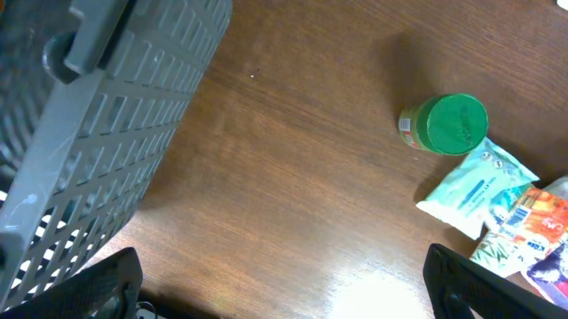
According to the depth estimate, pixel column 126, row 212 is 0.33 m from the camera.
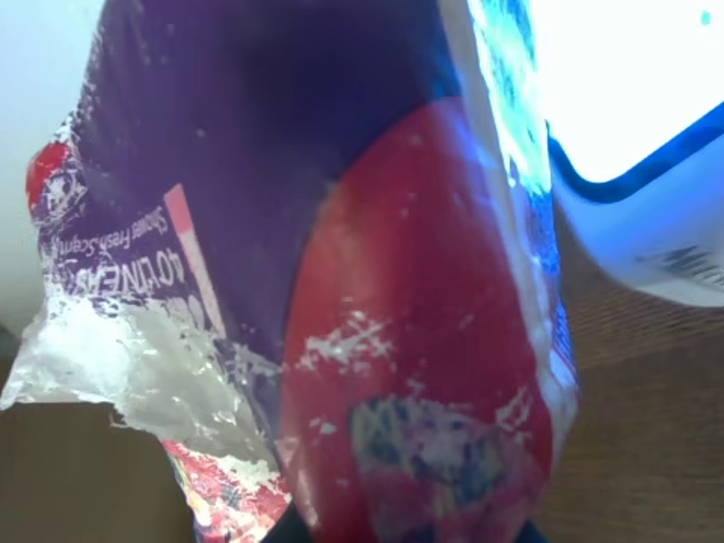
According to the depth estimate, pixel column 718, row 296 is 0.14 m from the camera.
